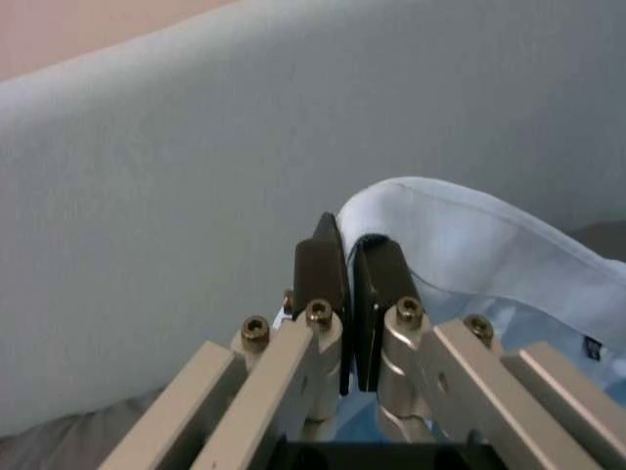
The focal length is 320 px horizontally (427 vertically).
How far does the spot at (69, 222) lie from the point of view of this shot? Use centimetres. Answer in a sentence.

The z-distance from the camera to the spot at (69, 222) is 44.1 cm.

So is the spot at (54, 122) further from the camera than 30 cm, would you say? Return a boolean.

True

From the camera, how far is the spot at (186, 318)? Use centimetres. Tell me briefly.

The spot at (186, 318) sits 52.0 cm from the camera.

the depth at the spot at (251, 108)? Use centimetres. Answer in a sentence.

The z-distance from the camera to the spot at (251, 108) is 42.9 cm.

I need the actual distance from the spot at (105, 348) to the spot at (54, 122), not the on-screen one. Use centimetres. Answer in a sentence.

The straight-line distance between the spot at (105, 348) and the spot at (54, 122) is 27.0 cm.

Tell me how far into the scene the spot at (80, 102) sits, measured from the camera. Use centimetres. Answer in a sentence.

The estimated depth of the spot at (80, 102) from the camera is 40.4 cm.

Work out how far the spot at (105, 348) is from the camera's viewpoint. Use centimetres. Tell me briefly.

The spot at (105, 348) sits 51.7 cm from the camera.

